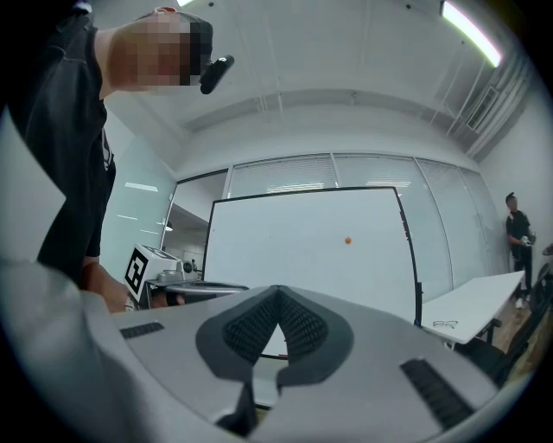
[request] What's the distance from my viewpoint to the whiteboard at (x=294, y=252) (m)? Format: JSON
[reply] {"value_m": 0.654}
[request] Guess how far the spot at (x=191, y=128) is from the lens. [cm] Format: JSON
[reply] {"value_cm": 178.6}
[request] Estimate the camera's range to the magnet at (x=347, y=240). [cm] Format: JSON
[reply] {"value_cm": 61.8}
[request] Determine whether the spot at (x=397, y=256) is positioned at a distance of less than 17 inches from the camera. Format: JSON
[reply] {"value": false}
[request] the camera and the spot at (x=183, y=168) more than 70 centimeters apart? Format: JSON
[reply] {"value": true}
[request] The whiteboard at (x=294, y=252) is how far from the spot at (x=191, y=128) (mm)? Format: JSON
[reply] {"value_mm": 2707}
